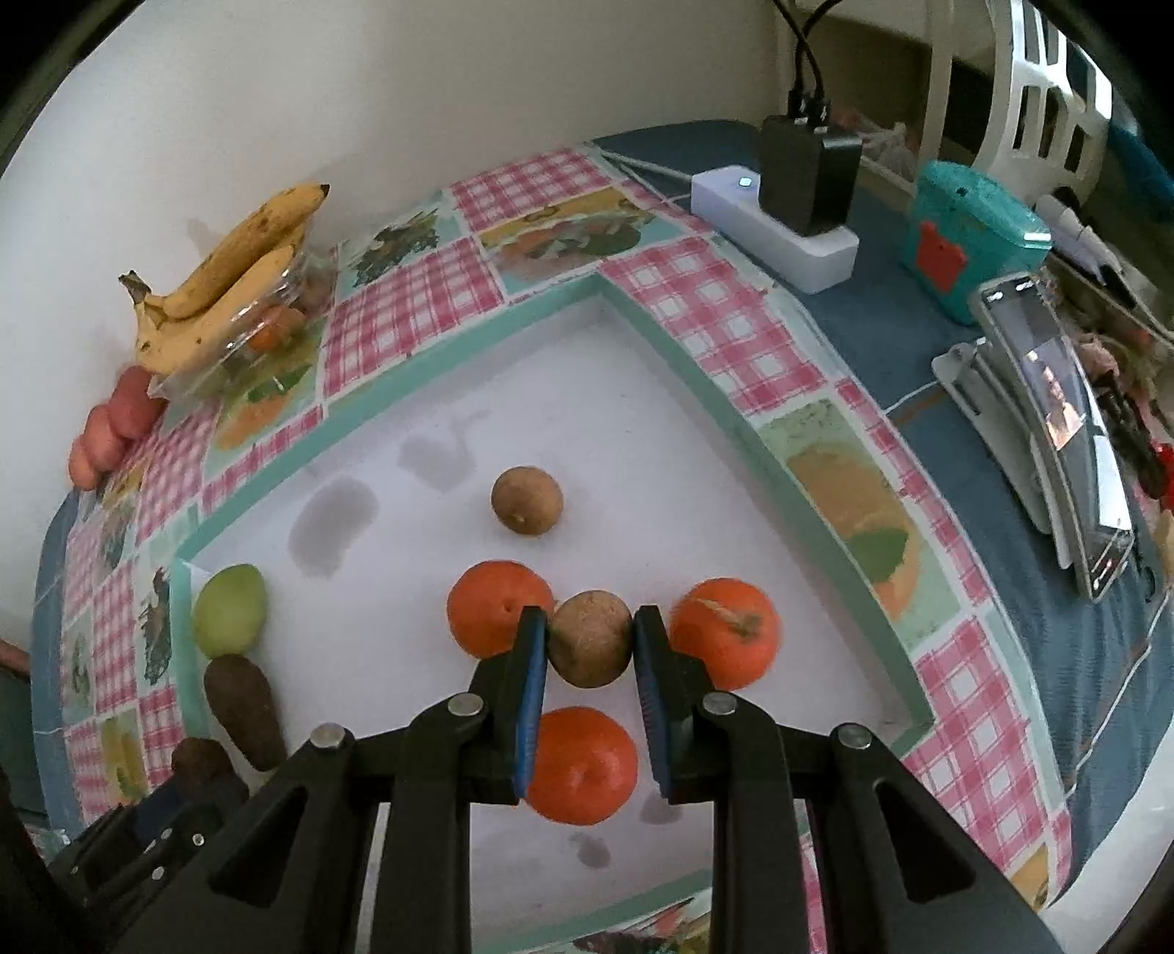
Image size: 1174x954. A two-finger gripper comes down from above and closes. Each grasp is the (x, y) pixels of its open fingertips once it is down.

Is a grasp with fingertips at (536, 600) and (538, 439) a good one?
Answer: Yes

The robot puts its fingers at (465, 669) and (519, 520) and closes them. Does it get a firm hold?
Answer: No

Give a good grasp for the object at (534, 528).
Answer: [[528, 567], [542, 465]]

